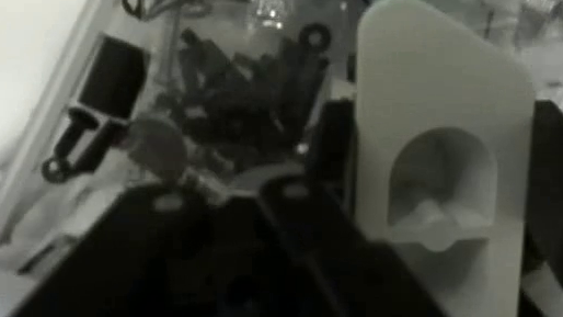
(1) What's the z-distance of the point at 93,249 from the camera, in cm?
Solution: That's 11.0 cm.
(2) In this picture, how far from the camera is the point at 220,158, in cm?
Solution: It's about 17.9 cm away.
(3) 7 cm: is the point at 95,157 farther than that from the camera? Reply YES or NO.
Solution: YES
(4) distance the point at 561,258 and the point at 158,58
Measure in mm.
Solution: 94 mm or so.
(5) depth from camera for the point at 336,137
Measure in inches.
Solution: Depth: 5.8 in.
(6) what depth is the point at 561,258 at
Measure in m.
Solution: It's 0.148 m away.
